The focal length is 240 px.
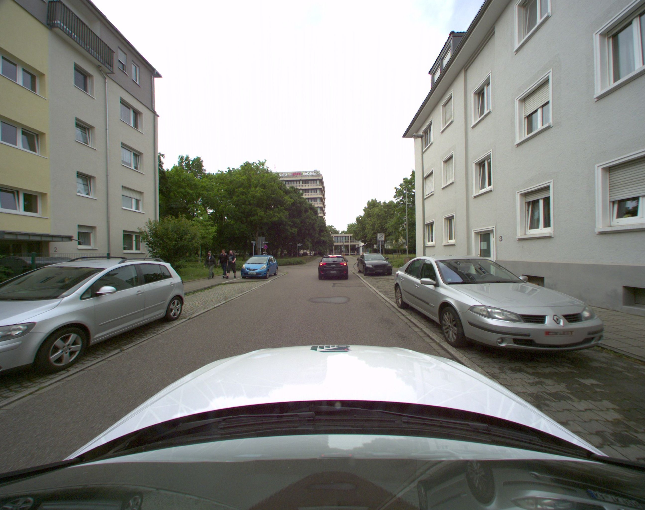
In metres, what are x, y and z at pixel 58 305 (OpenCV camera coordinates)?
(-3.99, 0.76, 3.59)

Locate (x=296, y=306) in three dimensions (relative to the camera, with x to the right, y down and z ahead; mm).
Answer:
(-911, 1549, 7120)

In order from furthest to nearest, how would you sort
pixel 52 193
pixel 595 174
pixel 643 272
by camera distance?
pixel 52 193 > pixel 595 174 > pixel 643 272

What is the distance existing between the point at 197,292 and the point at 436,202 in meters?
13.5

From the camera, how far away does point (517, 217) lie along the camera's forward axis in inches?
319

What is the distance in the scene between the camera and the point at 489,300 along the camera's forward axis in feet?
11.1

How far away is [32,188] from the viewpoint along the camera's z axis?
1061 cm

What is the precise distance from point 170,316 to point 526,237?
421 inches

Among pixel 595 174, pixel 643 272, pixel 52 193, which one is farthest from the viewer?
pixel 52 193

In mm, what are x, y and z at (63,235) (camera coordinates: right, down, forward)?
(-12865, -859, 11778)

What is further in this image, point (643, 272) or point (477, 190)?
point (477, 190)

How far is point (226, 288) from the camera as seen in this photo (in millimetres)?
11409

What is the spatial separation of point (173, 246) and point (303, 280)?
27.2ft

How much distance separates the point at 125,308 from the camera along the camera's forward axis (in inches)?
182

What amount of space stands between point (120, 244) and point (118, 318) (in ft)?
45.6

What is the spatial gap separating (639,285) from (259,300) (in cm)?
948

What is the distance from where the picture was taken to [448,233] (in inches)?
524

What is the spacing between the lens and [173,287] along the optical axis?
243 inches

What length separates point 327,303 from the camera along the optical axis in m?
7.34

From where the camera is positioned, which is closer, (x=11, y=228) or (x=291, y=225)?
(x=11, y=228)

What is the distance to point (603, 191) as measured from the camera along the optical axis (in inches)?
223

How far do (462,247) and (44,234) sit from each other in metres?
19.2

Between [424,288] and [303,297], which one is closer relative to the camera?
[424,288]
